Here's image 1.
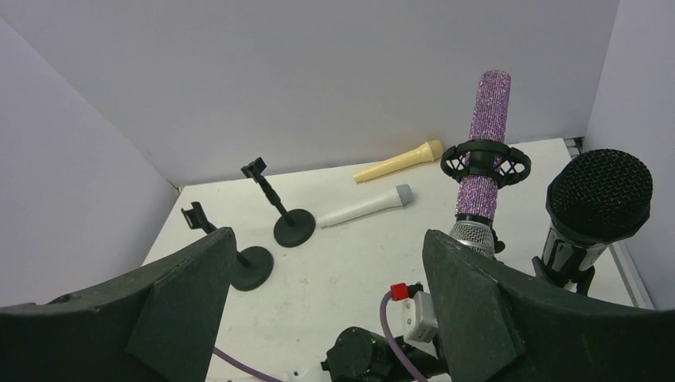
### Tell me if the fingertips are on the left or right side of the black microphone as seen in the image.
left

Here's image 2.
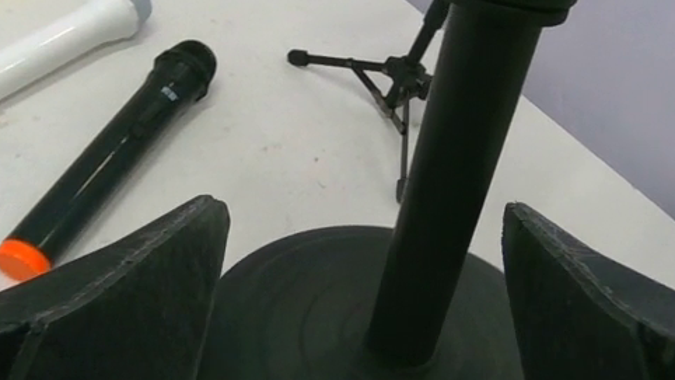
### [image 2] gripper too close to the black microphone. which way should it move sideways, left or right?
right

